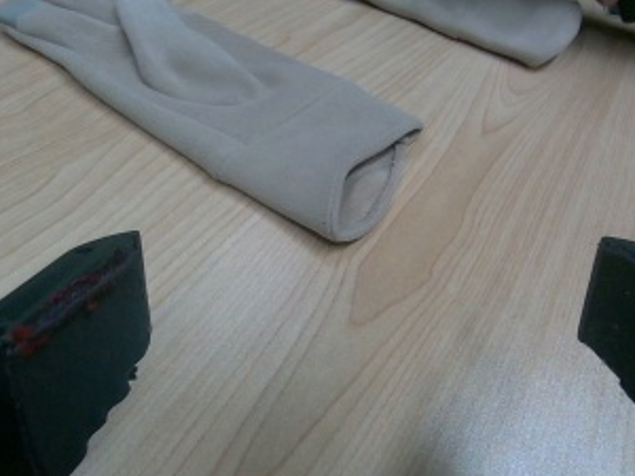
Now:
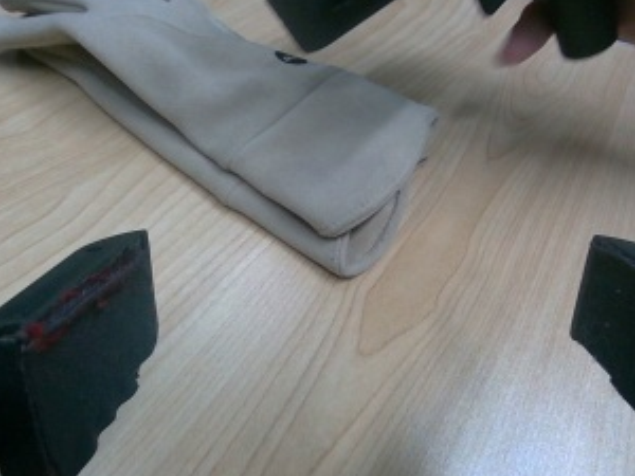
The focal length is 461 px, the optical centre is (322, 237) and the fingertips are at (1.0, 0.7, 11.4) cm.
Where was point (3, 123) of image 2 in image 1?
out of view
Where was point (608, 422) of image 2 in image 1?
[608, 387]
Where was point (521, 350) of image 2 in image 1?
[518, 318]
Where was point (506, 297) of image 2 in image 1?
[503, 266]
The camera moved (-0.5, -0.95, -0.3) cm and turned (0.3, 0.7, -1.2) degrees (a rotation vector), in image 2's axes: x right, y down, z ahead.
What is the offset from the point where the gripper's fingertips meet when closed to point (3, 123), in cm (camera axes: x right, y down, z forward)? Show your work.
Same point in image 1: out of view, so can't triangulate
Depth by eye ~ 20.8 cm
Right of the camera ~ -14.6 cm
Down from the camera ~ -5.2 cm
From the fingertips = (right, down, depth) - fingertips = (-14.6, -5.2, 20.8) - (1.0, 0.7, 11.4) = (-15.6, -5.9, 9.4) cm
Between the fingers? no
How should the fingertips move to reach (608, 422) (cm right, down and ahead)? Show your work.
Same point in image 1: (608, 387)
Lens distortion: small
With the camera's turn undone = (608, 387) rotated by (-0.3, -0.7, 1.2) degrees = (598, 394)
Disparity in y = 394 - 422 = -28 px
Pixels from centre = 394 - 237 = 157 px
Depth = (focal length * move down - pixels from centre * move ahead) / disparity = (461 * (-0.95) - 157 * (-0.3)) / (-28) = (-437.95 - (-47.1)) / (-28) = -390.85 / (-28) = 14.0 cm
Right of the camera = (x - centre x) * depth / focal length = (608 - 322) * 14.0 / 461 = 8.7 cm
Down from the camera = (y - centre y) * depth / focal length = (422 - 237) * 14.0 / 461 = 5.6 cm
From the fingertips = (right, down, depth) - fingertips = (8.7, 5.6, 14.0) - (1.0, 0.7, 11.4) = (7.7, 4.9, 2.6) cm
Between the fingers? no
